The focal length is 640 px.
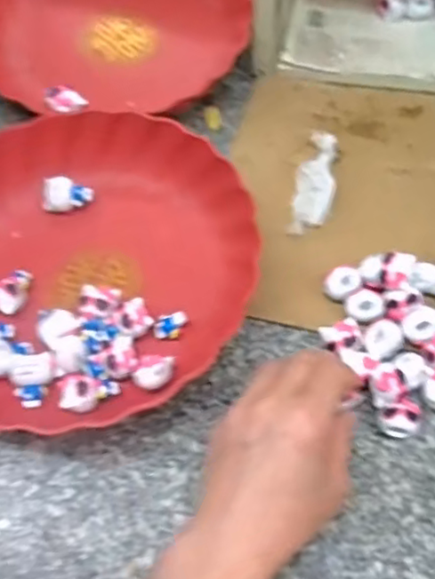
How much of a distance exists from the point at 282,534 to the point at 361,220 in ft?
0.84

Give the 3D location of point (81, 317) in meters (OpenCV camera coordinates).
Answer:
(-0.093, 0.019, 0.449)

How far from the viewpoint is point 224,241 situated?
0.46 meters

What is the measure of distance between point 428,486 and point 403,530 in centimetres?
3.2

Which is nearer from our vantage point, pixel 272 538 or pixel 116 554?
pixel 272 538

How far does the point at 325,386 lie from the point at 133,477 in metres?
0.14

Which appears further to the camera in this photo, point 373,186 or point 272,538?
point 373,186

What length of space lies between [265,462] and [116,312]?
0.542ft

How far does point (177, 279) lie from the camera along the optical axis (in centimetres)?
47.2

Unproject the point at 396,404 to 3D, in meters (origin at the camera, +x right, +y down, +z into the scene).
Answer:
(0.112, 0.072, 0.396)

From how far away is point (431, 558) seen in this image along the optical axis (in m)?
0.37

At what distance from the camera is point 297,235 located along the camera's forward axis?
19.00 inches

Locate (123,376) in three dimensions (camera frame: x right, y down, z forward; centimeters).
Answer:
(-6.2, 5.8, 42.8)

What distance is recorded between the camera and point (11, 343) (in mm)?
445

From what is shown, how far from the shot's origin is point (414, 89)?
559 millimetres

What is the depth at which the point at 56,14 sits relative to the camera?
60.2 cm

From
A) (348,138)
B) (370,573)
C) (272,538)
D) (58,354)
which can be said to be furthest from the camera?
(348,138)

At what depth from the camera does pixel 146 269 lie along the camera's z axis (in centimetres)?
48.5

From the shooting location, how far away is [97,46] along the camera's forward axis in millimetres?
593

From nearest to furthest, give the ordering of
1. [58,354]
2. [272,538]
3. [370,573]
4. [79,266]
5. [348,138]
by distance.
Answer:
1. [272,538]
2. [370,573]
3. [58,354]
4. [79,266]
5. [348,138]

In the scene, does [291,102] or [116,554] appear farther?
[291,102]

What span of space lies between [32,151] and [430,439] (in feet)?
1.18

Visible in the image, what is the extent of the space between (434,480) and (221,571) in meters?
0.16
